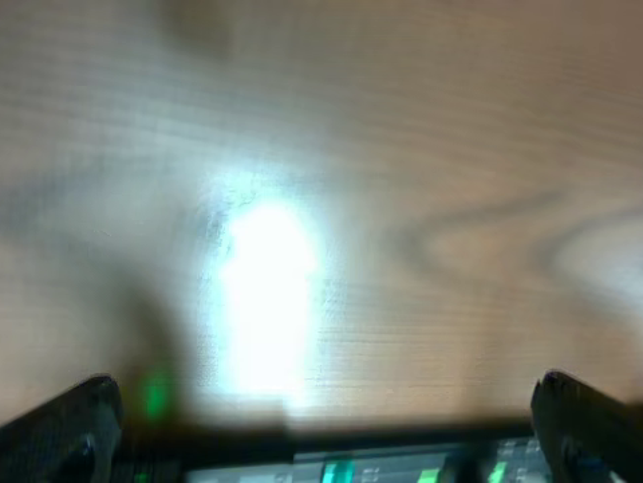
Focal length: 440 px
closer one (the spot at pixel column 403, row 181, the spot at pixel column 94, row 140) - the spot at pixel column 94, row 140
lens-to-spot at pixel column 154, row 393 distance - 10.9 inches
farthest of the spot at pixel column 22, row 356 and the spot at pixel column 272, row 419 - the spot at pixel column 272, row 419
dist the spot at pixel column 22, row 356 to the spot at pixel column 113, row 329 - 2.1 inches
the spot at pixel column 620, row 191 camera depth - 10.5 inches
the spot at pixel column 113, row 329 camera range - 9.7 inches
